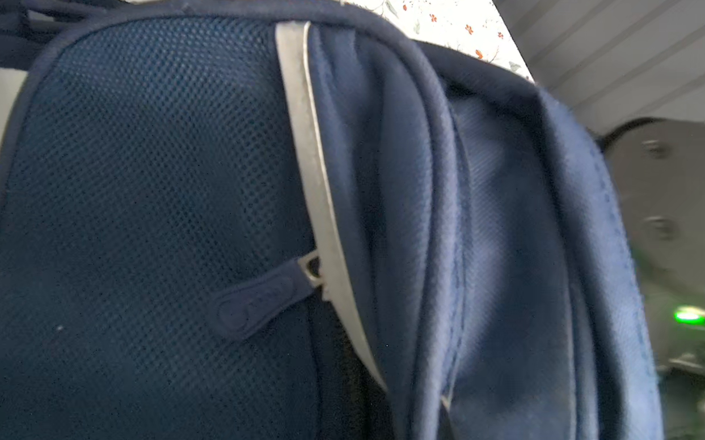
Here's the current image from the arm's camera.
Of pixel (385, 67) and pixel (545, 10), the camera is closer to pixel (385, 67).
By my estimate, pixel (372, 78) is 0.090 m from the camera.
The distance from the camera to pixel (79, 285) comes out to 0.124 m.
Measured from the camera, pixel (384, 425) is 0.086 m away.
The range from the camera to pixel (567, 427) is 0.072 m.
In this image, the depth of pixel (143, 240) is roughly 0.118 m.
